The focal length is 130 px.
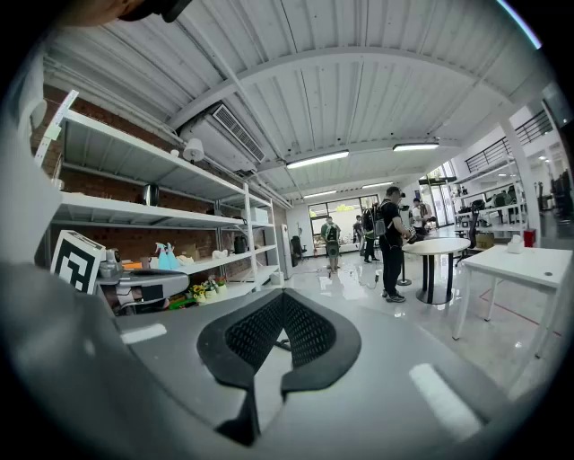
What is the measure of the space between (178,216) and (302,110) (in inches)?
80.44

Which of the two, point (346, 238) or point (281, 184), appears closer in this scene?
point (281, 184)

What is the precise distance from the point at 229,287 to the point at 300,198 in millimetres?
4624

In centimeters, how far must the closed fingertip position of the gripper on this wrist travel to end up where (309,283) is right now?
317.5

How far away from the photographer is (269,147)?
239.7 cm

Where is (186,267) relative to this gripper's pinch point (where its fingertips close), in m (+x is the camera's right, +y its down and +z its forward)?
(-0.725, 0.231, 0.732)

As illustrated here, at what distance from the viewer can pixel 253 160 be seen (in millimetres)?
2301

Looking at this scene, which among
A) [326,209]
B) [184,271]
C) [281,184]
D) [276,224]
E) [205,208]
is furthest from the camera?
[326,209]

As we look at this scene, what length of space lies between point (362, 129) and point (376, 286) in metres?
2.891

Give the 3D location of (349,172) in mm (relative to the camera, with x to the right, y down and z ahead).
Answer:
(1943, -1742, 3823)

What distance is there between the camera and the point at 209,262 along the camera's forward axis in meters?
1.040

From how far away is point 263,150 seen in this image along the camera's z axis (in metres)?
2.442

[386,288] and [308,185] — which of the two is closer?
[386,288]

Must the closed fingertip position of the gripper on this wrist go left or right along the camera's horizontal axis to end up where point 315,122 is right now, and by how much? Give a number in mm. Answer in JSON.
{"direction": "right", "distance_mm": 466}

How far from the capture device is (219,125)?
137.6 cm

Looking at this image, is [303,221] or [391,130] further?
[303,221]

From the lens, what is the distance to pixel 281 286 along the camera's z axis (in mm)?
2643

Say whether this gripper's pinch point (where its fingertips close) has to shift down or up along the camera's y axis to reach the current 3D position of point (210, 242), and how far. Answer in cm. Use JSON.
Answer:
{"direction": "down", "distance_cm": 15.2}

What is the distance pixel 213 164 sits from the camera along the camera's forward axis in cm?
193.7

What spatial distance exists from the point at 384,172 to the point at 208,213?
507.2 centimetres

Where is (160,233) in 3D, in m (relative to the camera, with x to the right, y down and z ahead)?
(-1.337, 0.052, 1.130)

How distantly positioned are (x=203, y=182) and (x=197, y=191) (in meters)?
0.309

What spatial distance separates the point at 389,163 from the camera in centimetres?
322.6

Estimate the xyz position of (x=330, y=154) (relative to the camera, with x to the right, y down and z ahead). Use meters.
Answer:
(0.782, -1.323, 2.189)

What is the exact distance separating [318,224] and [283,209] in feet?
5.483

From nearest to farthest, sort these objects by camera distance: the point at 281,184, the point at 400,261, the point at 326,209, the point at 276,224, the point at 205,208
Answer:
the point at 400,261, the point at 205,208, the point at 281,184, the point at 276,224, the point at 326,209

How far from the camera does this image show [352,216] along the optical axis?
17.943ft
